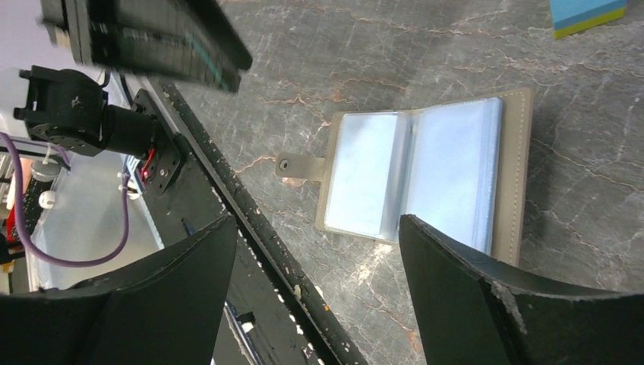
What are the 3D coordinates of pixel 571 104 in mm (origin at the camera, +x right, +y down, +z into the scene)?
(148, -47, 192)

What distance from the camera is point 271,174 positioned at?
1.088 ft

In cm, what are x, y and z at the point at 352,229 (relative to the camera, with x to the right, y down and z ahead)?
(2.5, 3.5, 25.5)

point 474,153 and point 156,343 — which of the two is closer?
point 156,343

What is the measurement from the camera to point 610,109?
0.180m

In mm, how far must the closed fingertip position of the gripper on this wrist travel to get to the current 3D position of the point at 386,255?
116

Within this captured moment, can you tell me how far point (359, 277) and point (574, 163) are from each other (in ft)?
0.525

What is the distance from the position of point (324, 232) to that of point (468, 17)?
0.198 metres

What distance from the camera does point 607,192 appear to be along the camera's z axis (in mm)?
177

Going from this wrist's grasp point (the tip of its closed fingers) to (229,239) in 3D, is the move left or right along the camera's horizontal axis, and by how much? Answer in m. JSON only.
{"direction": "left", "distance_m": 0.036}

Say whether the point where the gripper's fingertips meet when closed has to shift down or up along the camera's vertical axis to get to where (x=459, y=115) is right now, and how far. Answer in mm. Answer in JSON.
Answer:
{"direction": "up", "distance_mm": 59}

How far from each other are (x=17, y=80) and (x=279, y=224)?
32.0cm

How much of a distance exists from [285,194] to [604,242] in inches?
9.30

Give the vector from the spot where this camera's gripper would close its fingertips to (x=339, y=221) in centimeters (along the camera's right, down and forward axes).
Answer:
(1.6, 1.3, 11.6)

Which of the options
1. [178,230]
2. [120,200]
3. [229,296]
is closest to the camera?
[229,296]

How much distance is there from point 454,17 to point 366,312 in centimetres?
23.1

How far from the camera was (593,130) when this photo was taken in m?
0.184

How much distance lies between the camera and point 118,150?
0.439 m

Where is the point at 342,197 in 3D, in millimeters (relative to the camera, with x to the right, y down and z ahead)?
(18, 11, 266)

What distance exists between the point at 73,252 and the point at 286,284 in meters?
0.530

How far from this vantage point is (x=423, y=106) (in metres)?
0.247

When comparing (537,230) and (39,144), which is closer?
(537,230)

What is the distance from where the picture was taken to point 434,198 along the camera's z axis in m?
0.213

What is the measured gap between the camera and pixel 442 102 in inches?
9.36

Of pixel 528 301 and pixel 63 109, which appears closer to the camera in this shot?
pixel 528 301

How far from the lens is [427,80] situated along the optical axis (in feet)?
0.811

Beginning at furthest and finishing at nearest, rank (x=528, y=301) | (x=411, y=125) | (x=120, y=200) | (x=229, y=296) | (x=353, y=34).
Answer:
(x=120, y=200), (x=229, y=296), (x=353, y=34), (x=411, y=125), (x=528, y=301)
